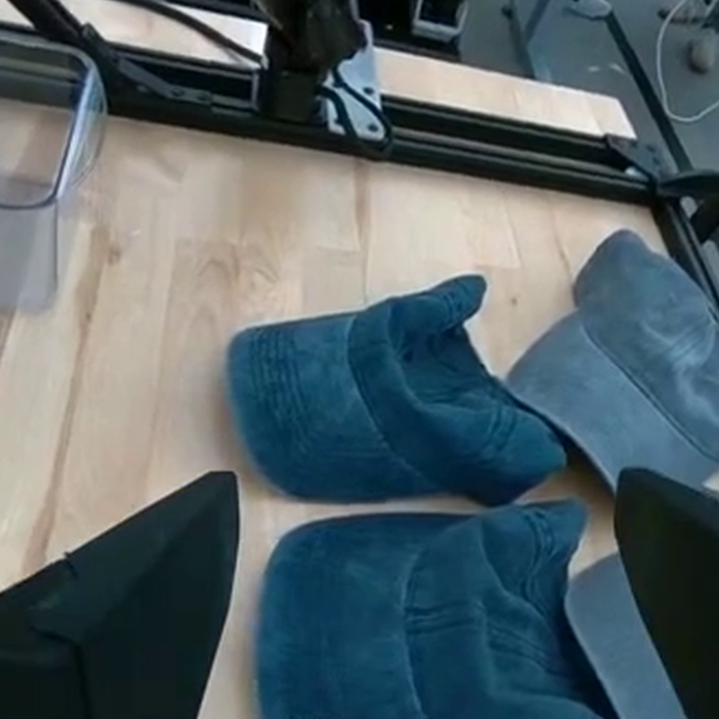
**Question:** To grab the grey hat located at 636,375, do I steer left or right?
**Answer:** Right.

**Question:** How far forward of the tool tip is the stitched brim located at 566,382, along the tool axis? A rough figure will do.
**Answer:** 35 centimeters.

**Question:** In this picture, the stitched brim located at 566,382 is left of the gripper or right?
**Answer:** Right.

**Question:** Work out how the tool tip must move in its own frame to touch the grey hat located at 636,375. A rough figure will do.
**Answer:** Right by 18 centimeters, down by 12 centimeters, forward by 36 centimeters.

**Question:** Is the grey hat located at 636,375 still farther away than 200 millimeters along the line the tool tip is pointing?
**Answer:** Yes.

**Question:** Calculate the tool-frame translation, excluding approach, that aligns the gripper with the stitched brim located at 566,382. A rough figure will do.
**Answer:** Right by 13 centimeters, down by 12 centimeters.

